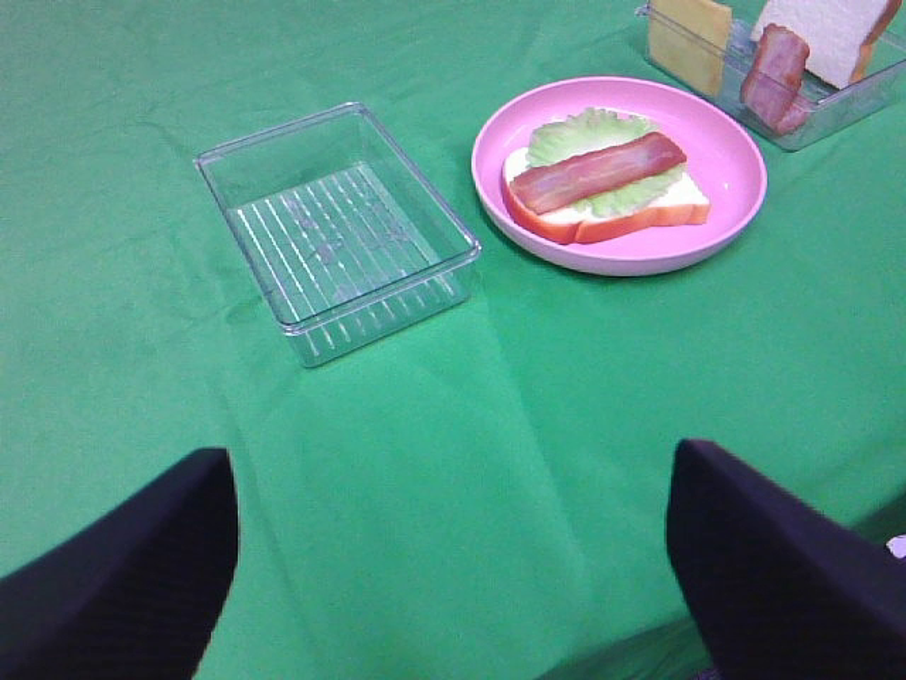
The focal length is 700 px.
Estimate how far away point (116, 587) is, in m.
0.080
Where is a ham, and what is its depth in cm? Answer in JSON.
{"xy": [545, 187], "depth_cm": 49.8}
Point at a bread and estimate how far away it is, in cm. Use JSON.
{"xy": [841, 31], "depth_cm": 58.5}
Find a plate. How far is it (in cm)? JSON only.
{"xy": [728, 170], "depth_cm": 52.8}
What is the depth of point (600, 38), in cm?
68.3
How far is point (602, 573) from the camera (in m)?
0.351
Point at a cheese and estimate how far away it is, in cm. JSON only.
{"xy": [694, 57], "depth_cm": 60.1}
